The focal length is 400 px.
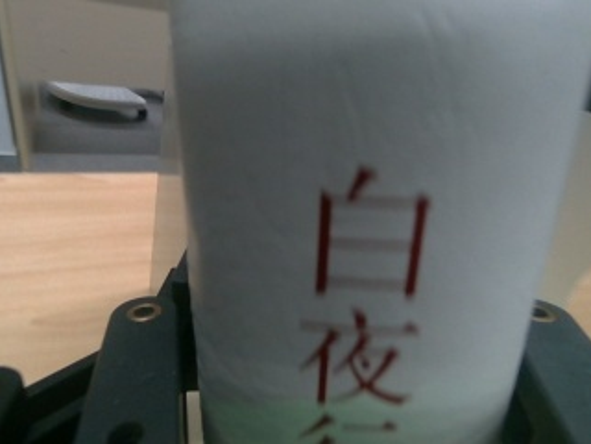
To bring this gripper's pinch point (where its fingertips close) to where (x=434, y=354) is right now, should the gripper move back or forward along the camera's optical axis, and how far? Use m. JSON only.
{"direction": "back", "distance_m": 0.056}

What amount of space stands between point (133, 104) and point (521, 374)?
1803mm

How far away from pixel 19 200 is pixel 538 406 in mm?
376

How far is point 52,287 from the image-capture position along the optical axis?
10.28 inches

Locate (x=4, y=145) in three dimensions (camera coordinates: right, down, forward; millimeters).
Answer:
(-925, -244, 1212)

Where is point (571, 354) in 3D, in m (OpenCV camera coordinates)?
(0.044, 0.021, 0.066)

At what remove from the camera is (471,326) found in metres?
0.057

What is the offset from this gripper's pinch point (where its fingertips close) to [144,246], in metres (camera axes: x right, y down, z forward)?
(-0.125, 0.013, 0.203)

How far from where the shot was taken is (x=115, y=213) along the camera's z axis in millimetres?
341

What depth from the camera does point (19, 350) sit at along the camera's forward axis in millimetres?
220

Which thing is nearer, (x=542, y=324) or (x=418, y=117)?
(x=418, y=117)

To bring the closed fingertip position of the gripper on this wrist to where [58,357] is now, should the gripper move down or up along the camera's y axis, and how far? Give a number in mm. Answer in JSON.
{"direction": "down", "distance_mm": 71}

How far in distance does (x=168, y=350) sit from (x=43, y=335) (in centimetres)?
21.7

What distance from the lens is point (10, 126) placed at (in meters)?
1.192

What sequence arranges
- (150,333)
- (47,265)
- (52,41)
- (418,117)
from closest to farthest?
(418,117) → (150,333) → (47,265) → (52,41)

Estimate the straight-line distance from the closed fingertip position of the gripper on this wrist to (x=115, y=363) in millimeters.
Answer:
63

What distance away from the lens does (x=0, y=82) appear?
1.110 meters

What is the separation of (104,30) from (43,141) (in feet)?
1.680

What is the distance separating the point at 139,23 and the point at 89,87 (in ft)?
1.579

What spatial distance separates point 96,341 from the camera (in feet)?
0.783

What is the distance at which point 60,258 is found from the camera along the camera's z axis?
283 mm

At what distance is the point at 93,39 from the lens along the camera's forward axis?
3.717ft

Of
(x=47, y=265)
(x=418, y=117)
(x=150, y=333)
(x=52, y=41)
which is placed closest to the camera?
(x=418, y=117)

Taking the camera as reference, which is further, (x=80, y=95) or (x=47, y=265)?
(x=80, y=95)

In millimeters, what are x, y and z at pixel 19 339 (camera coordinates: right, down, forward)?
(-163, 69, 225)

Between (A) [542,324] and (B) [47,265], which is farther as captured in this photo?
(B) [47,265]
